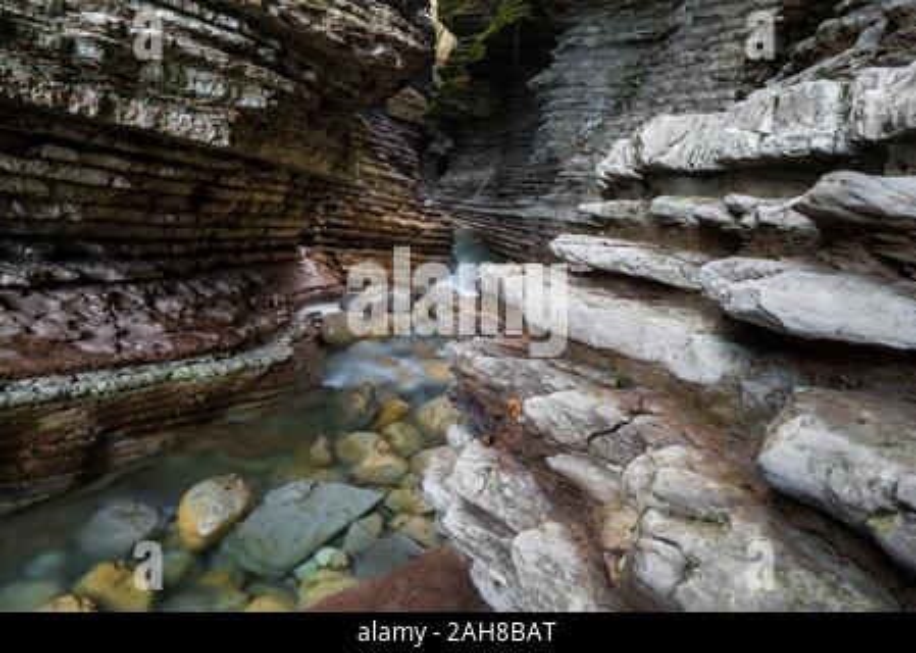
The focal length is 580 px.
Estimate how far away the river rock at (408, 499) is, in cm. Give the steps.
Edges: (383, 502), (433, 508)
True span ≈ 42.4 cm
Apparent span = √((433 − 383)² + (508 − 502)²) = 50 px
Distance from the camera = focal length × true span / apparent span = 580 × 42.4 / 50 = 491.8 cm
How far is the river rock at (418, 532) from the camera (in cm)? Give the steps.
Edges: (405, 520), (442, 543)
True span ≈ 33.8 cm
Apparent span = √((442 − 405)² + (543 − 520)²) = 44 px
Distance from the camera = focal length × true span / apparent span = 580 × 33.8 / 44 = 445.5 cm
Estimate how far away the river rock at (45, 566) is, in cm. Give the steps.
Edges: (24, 567), (67, 563)
True span ≈ 30.2 cm
Apparent span = √((67 − 24)² + (567 − 563)²) = 43 px
Distance from the camera = focal length × true span / apparent span = 580 × 30.2 / 43 = 407.3 cm
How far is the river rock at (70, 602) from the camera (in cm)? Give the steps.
Edges: (37, 608), (96, 608)
True span ≈ 37.5 cm
Apparent span = 96 − 37 = 59 px
Distance from the camera = focal length × true span / apparent span = 580 × 37.5 / 59 = 368.6 cm
